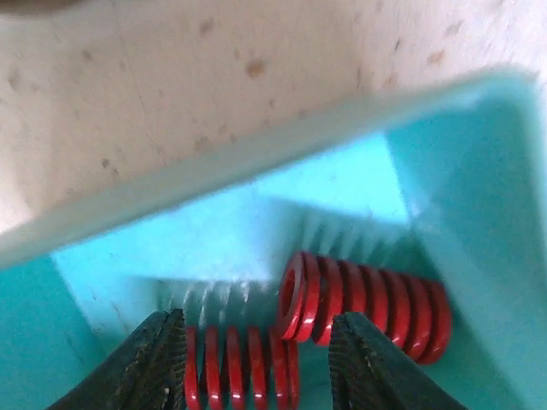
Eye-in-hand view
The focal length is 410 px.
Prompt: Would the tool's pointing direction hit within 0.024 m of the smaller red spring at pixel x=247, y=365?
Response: no

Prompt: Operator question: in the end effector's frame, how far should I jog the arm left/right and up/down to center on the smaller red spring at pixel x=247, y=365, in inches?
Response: left 0.2 in / down 1.7 in

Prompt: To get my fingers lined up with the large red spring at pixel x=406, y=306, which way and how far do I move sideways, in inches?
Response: right 1.8 in

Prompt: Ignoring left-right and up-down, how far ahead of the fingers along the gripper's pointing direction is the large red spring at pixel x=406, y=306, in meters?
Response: about 0.030 m

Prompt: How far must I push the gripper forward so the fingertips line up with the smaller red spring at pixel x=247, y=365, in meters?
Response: about 0.028 m

